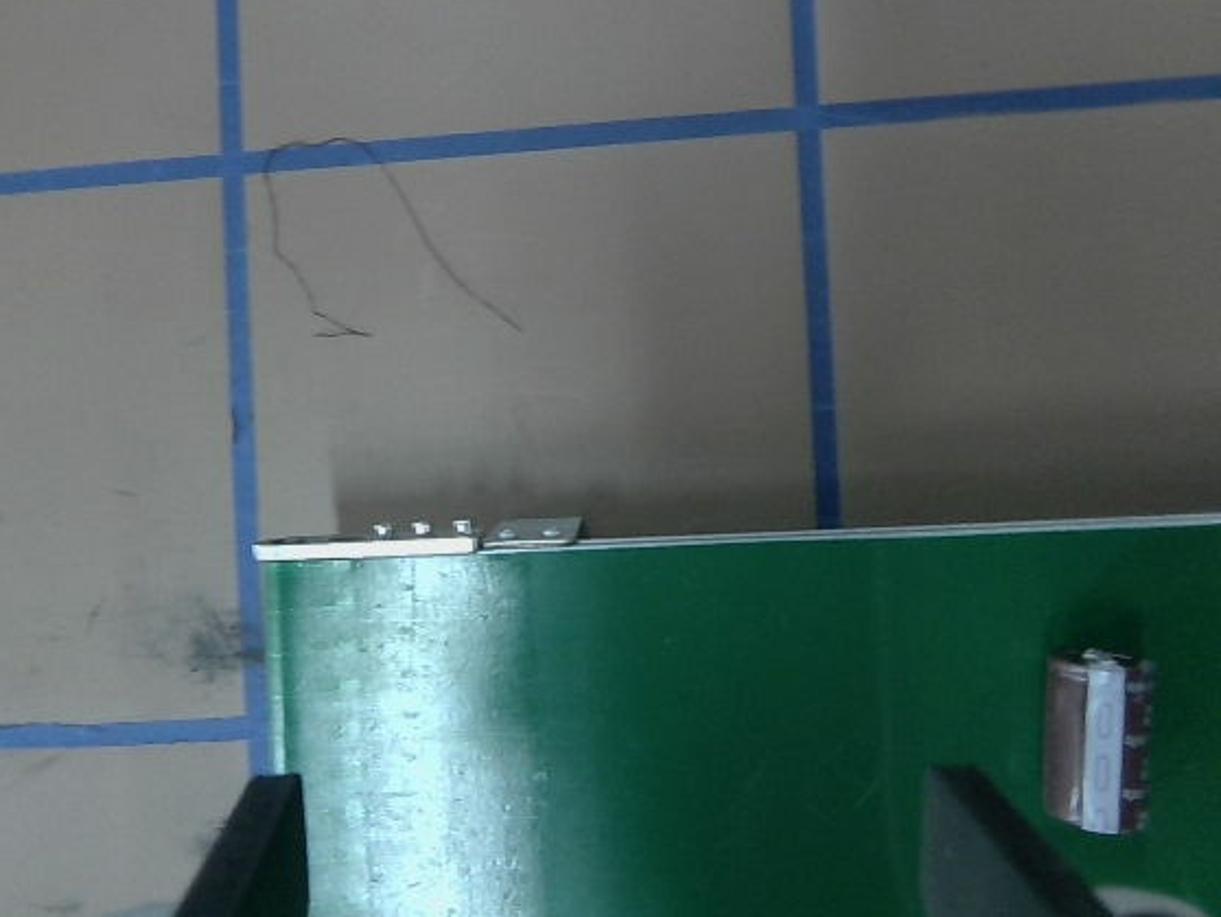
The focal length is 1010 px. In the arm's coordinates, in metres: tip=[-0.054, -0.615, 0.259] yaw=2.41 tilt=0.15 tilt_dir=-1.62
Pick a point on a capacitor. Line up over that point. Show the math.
Capacitor: pixel (1097, 688)
Going straight down, the gripper lands at: (616, 602)
Error right in the picture ≈ 0.156 m
Error up in the picture ≈ -0.027 m
Picture right, in the arm's axes = (cos(yaw), sin(yaw)) = (cos(2.41), sin(2.41)) = (-0.744, 0.668)
Picture up, in the arm's axes = (-sin(yaw), cos(yaw)) = (-0.668, -0.744)
Move = error right · picture right + error up · picture up = 0.156 · (-0.744, 0.668) + (-0.027) · (-0.668, -0.744) = (-0.098, 0.124) m
Goal = tip + move = (-0.054, -0.615) + (-0.098, 0.124) = (-0.152, -0.491) m
Distance to move = √((-0.098)² + 0.124²) = 0.158 m
Lined up before the move (within 0.02 m)? 0.158 ≥ 0.02, so no
